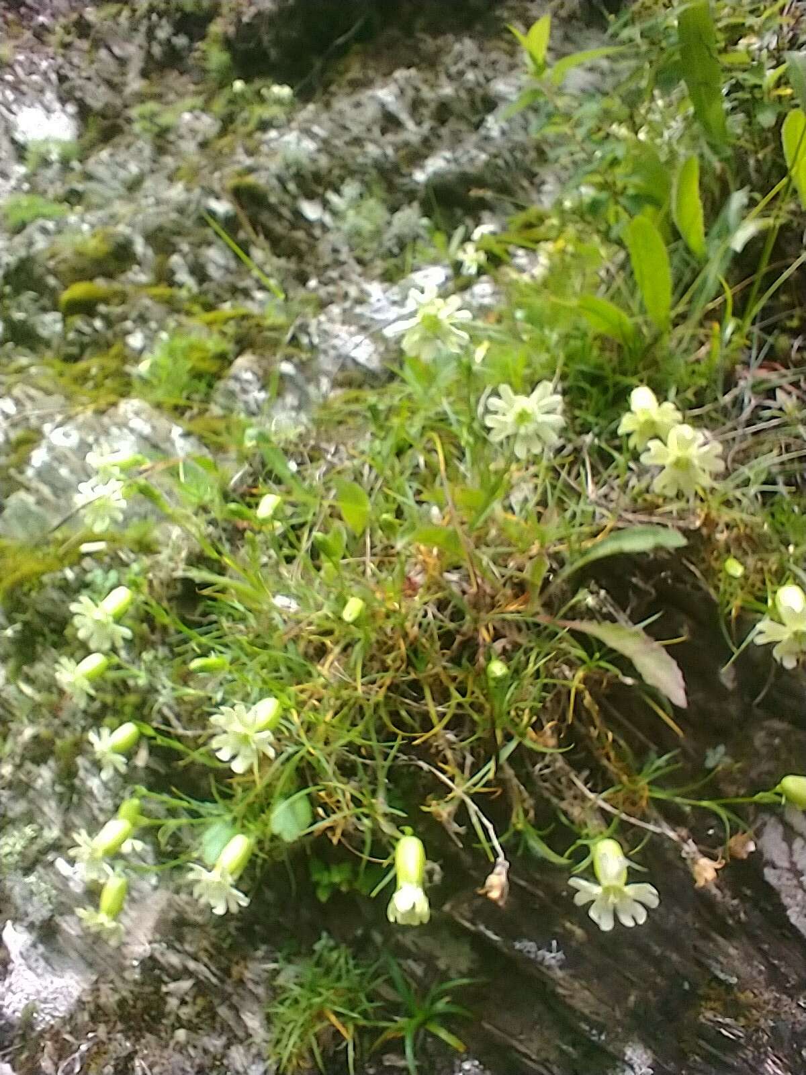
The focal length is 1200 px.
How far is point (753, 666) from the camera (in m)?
0.38
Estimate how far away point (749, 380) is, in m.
0.40
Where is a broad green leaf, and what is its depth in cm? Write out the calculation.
Position in the image: (629, 545)
Edge pixels: (561, 572), (678, 531)
Size in pixels = sqrt((678 - 561)**2 + (572 - 531)**2) = 124 px
True size ~ 3.8 cm
Distance = focal length * true size / size in pixels = 1200 * 3.8 / 124 = 36.8 cm
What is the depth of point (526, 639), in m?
0.38
